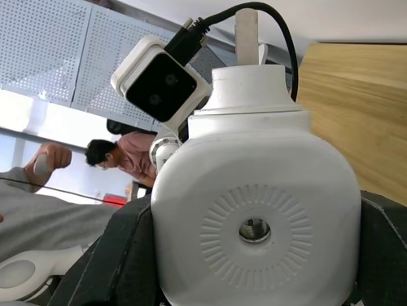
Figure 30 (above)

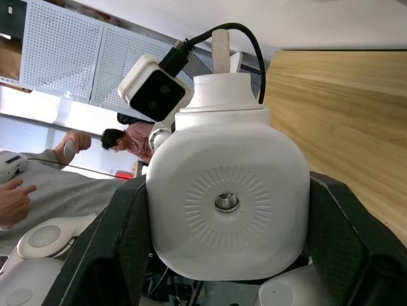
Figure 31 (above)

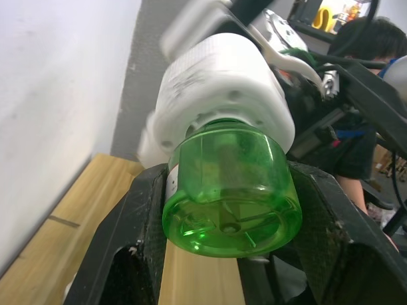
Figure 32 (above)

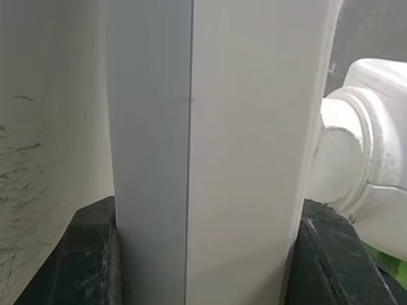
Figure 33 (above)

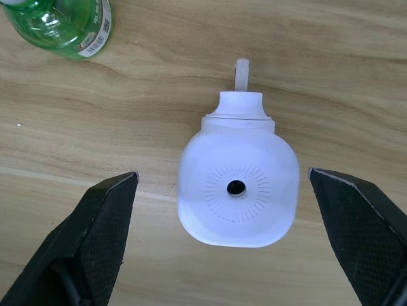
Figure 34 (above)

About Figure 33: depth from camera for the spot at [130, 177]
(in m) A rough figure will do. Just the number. 0.07
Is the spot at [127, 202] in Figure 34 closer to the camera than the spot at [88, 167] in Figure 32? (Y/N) Y
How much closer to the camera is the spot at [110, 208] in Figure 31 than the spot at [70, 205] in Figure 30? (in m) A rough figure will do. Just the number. 0.86
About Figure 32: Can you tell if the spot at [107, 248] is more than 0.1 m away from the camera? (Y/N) N
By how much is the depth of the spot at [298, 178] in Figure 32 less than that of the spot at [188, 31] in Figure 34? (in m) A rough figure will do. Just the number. 0.06
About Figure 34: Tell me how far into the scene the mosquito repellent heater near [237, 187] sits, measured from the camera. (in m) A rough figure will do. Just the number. 0.10
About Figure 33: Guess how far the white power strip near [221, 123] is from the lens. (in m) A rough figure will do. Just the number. 0.07
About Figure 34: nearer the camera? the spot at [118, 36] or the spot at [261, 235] spot at [261, 235]
